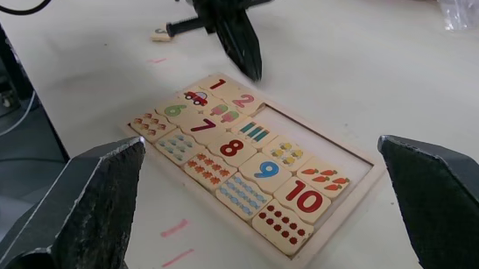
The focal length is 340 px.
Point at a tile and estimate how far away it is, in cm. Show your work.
Location: (277, 223)
Edge pixels: (262, 210), (302, 243)
Apparent span = sqrt((302 - 262)^2 + (243 - 210)^2) = 52 px
Real span: about 3.5 cm
Depth = focal length * real span / apparent span = 340 * 3.5 / 52 = 22.9 cm
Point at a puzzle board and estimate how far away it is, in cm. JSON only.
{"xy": [285, 184], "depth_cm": 26.2}
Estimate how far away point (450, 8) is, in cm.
49.4
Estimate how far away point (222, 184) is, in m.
0.261
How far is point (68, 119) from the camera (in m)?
0.321
